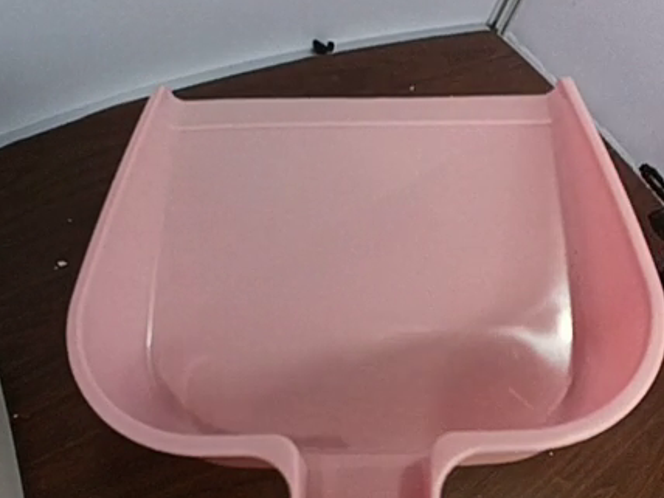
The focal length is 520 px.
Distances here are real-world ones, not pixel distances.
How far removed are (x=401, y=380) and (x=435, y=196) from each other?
55 millimetres

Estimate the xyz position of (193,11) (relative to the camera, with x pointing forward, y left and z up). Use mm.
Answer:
(540, 160, 270)

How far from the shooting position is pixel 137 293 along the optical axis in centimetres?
13.9

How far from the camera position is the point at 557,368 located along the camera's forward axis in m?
0.125

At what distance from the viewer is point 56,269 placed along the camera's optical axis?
42.8 centimetres

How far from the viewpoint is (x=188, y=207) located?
157 mm

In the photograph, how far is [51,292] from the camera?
0.415 meters

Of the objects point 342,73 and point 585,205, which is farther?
point 342,73

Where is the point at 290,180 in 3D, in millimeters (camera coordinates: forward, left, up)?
(157, 12, 21)

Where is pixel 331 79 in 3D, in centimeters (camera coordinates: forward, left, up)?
(64.4, 0.2, 21.6)

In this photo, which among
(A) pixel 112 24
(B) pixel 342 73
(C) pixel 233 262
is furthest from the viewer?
(B) pixel 342 73

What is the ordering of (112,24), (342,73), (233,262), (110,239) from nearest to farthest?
(110,239) < (233,262) < (112,24) < (342,73)

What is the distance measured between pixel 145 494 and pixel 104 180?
0.994 ft

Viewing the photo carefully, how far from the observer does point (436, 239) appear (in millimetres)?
146

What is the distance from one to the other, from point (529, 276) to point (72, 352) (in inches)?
4.67

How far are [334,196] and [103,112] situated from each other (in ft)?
1.593

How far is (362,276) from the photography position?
0.472 ft

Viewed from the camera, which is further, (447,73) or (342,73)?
(447,73)

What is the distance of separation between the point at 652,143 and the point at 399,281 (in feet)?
2.473

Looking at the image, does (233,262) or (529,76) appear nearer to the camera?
(233,262)

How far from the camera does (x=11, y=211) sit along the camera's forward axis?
44.8 centimetres

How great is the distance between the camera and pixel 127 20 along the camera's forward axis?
501mm
